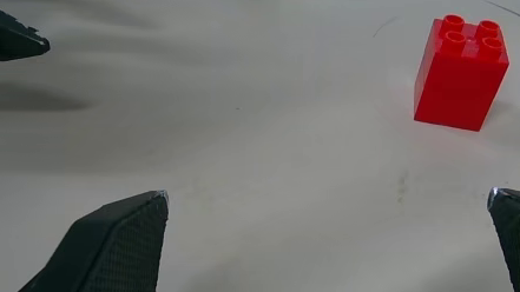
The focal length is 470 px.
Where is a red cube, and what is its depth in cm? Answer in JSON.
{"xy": [465, 60], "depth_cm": 18.9}
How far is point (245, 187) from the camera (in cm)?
17.2
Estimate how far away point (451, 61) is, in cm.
19.1
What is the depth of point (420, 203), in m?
0.172
